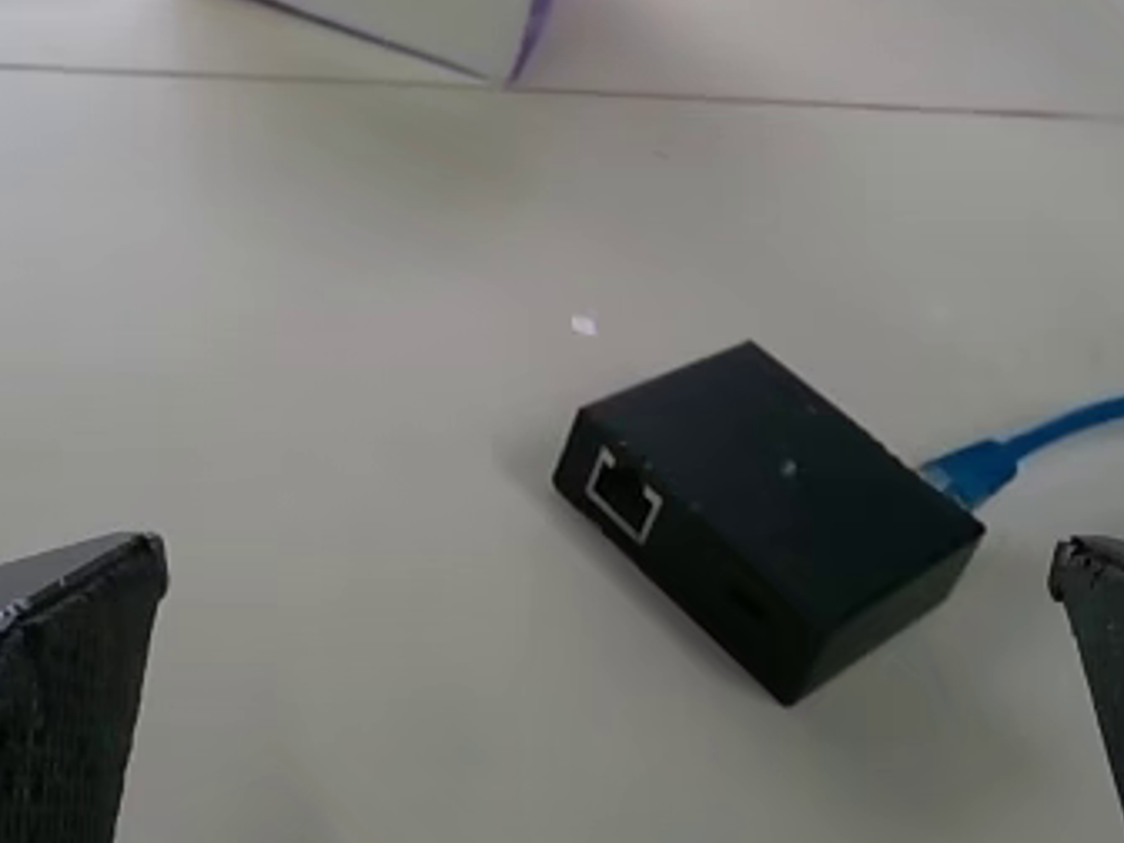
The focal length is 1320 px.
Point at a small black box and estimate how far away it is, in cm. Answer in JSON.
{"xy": [801, 543], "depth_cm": 18.7}
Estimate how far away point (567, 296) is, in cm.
24.1
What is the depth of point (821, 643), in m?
0.178
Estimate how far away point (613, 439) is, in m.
0.194
